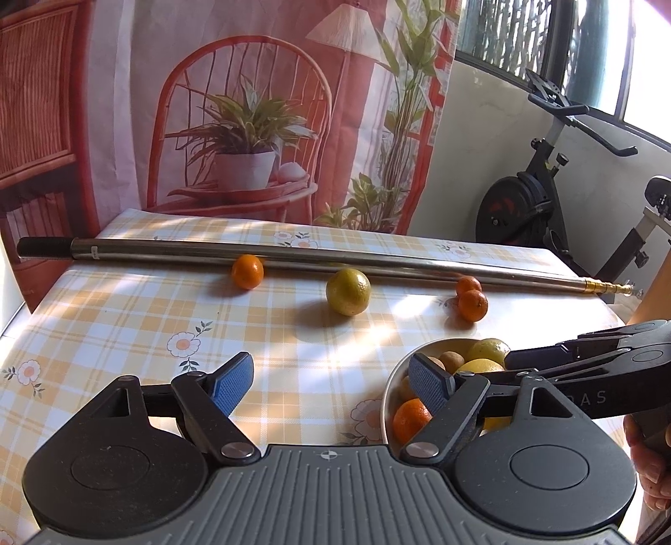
[INFO] the surface at [535, 62] depth estimate: 115.0cm.
[INFO] the surface at [427, 73] depth estimate: 78.4cm.
[INFO] the surface at [276, 71] depth estimate: 52.4cm.
